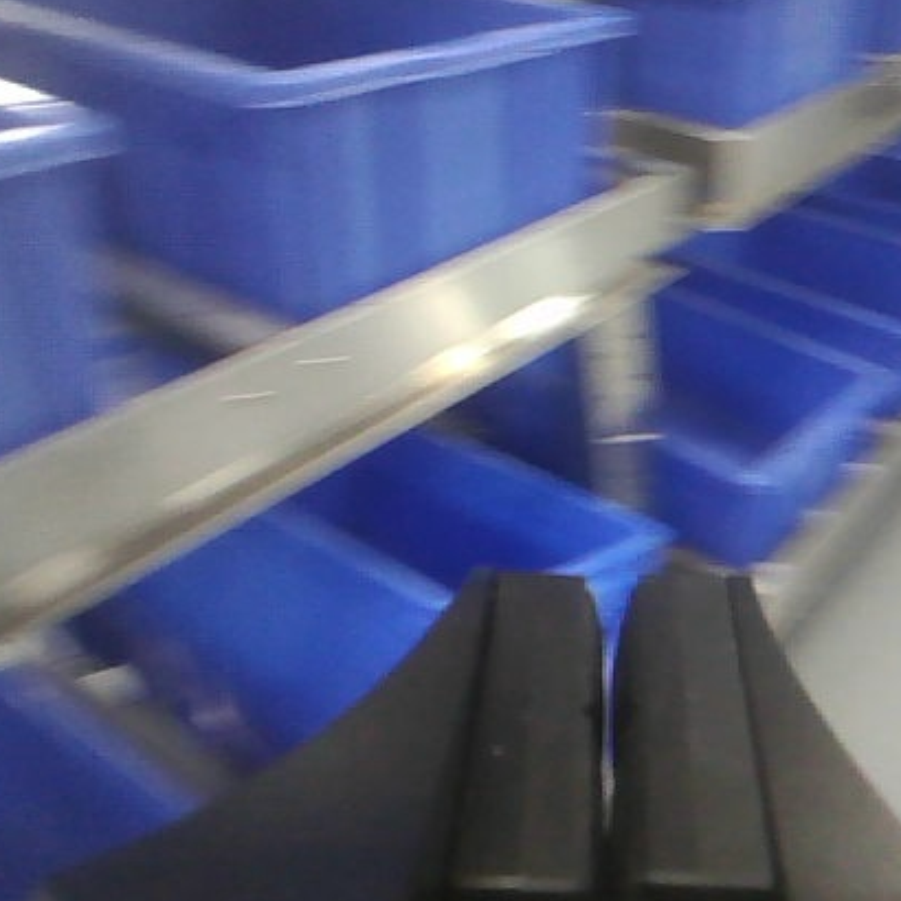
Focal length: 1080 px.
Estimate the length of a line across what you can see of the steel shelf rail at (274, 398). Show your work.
True span ≈ 11.4 cm
Endpoints: (231, 320), (317, 476)
Apparent span = √((317 − 231)² + (476 − 320)²) = 178 px
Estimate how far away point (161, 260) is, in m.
0.742
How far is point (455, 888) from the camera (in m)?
0.077
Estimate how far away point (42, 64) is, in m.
0.704
